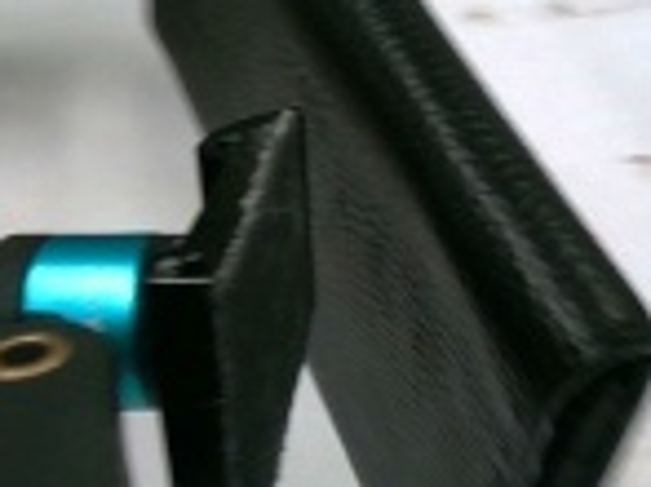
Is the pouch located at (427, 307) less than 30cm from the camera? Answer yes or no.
Yes
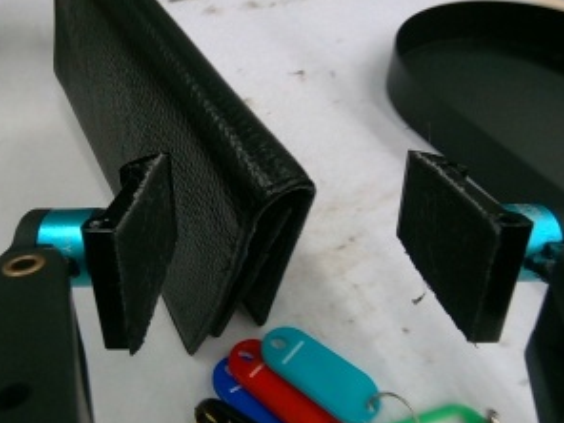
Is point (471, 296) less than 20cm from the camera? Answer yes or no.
Yes
